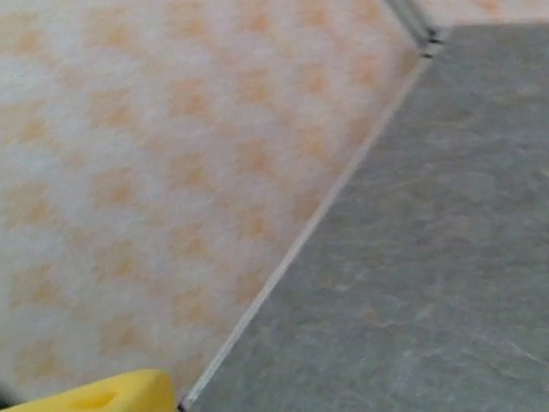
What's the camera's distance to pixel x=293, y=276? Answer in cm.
77.8 cm
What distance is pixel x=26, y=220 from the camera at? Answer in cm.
71.9 cm
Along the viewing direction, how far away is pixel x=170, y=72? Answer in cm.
75.8 cm
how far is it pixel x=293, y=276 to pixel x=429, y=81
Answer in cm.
33.0 cm
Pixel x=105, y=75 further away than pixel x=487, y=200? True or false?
true
